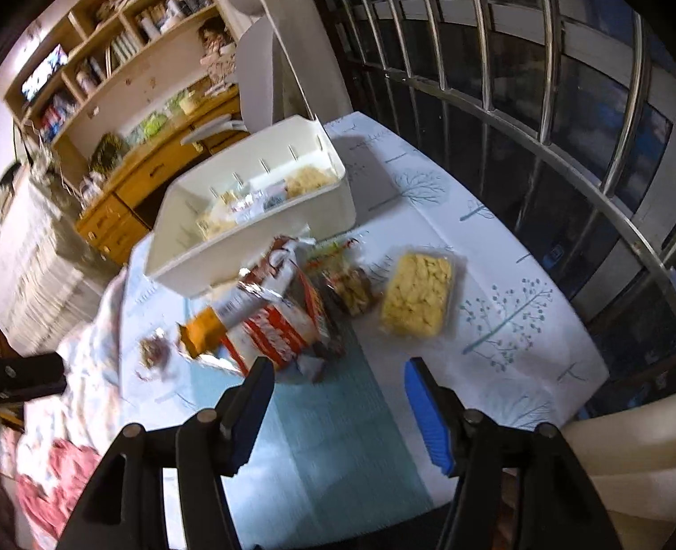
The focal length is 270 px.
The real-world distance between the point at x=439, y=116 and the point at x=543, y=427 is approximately 0.617 m.
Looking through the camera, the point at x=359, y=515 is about 0.191 m away.
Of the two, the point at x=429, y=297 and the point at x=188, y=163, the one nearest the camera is the point at x=429, y=297.
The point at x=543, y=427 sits 0.062 m from the camera.
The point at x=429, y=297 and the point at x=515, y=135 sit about 0.315 m from each other.
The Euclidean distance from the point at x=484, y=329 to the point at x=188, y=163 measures 1.298 m.
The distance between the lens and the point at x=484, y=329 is 0.256 m.
